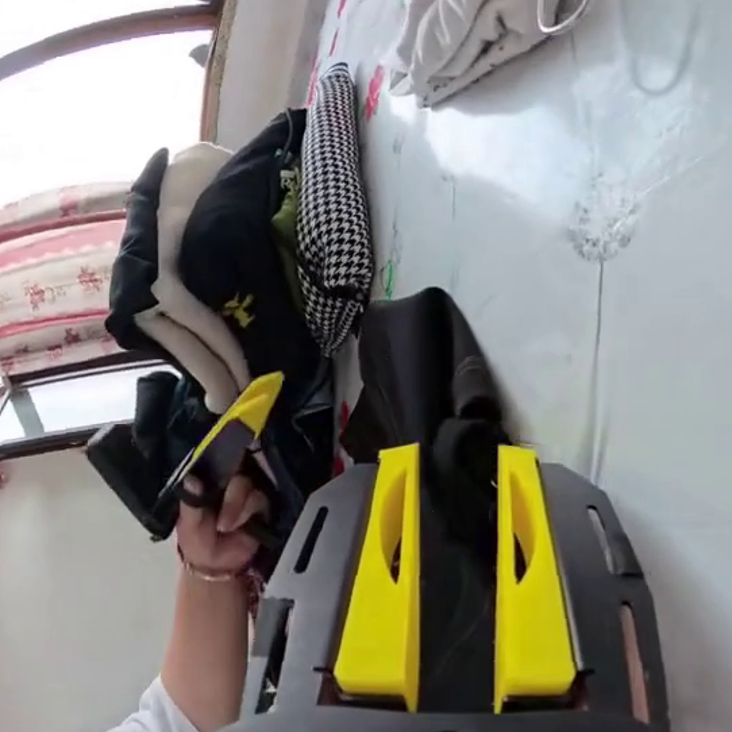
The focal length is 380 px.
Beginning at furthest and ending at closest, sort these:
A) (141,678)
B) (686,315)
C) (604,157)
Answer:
(141,678)
(604,157)
(686,315)

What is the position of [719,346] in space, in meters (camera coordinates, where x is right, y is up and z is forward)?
(0.105, 0.013, 0.084)

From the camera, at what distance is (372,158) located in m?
0.478

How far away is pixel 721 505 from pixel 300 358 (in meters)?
0.568

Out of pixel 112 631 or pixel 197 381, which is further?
pixel 112 631

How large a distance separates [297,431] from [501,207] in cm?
65.9

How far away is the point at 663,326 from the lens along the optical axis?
0.105 metres

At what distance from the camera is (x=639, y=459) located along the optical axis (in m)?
0.110

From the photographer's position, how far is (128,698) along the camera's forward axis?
122.4cm

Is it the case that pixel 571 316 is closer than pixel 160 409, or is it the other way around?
pixel 571 316

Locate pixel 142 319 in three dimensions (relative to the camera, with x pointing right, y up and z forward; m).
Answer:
(-0.288, 0.072, 0.460)

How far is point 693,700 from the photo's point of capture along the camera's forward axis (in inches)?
2.39

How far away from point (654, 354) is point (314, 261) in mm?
416

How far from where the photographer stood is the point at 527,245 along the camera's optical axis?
7.10 inches

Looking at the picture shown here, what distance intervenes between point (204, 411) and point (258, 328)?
0.210 metres

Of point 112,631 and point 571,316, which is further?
point 112,631

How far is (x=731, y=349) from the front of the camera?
0.262ft

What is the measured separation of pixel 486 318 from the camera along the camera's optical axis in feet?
0.714

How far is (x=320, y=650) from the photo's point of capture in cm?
5.6

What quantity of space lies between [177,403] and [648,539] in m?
0.823

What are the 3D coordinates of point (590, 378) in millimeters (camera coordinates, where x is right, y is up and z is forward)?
(91, -2, 138)

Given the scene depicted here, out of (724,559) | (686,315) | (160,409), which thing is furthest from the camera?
(160,409)

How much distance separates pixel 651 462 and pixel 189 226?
559mm
